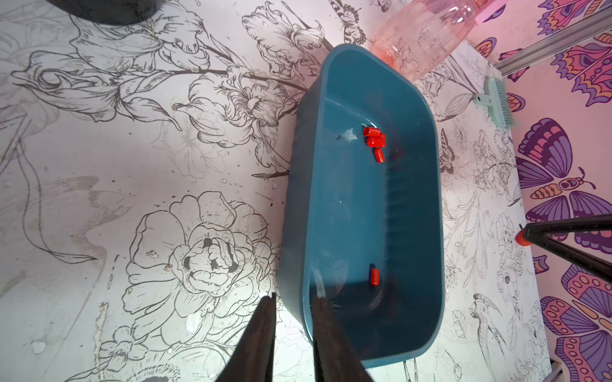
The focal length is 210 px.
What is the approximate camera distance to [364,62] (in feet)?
0.67

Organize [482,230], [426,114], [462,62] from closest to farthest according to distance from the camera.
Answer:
1. [426,114]
2. [482,230]
3. [462,62]

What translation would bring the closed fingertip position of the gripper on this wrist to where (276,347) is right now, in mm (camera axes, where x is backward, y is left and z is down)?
(-88, 15, 77)

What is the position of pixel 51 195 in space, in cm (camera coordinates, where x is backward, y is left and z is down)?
(-13.0, 14.8, 0.4)

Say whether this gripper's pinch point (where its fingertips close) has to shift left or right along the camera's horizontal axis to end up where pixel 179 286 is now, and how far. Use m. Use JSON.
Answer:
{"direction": "left", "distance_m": 0.084}

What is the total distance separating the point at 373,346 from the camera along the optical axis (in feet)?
0.55

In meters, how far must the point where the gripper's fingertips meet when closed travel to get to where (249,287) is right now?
0.10

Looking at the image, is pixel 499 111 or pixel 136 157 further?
pixel 499 111

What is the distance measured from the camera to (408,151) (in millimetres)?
265

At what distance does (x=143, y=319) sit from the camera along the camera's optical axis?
14.3 centimetres

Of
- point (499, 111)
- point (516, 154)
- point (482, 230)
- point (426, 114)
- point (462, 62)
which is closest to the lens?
point (426, 114)

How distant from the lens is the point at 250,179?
19.4 centimetres

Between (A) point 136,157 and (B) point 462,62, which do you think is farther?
(B) point 462,62

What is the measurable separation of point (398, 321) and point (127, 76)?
0.31m

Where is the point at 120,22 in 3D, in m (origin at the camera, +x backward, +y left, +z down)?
(-0.159, 0.129, -0.116)

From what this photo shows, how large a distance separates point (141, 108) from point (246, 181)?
9.3cm

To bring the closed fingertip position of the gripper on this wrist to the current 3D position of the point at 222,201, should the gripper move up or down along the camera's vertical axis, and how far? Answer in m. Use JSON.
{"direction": "up", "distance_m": 0.040}

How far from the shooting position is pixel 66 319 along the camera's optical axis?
0.13m

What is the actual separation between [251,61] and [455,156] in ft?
1.28

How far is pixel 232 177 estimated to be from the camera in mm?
186

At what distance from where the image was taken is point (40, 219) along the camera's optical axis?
0.13 metres

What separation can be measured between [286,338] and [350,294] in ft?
0.25

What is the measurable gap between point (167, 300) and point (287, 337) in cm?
10.3

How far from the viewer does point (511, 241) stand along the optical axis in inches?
18.29

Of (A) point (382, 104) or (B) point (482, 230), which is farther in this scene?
(B) point (482, 230)

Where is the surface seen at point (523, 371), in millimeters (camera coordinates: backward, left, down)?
(-406, -434, 324)

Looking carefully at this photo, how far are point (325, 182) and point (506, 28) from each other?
0.65 metres
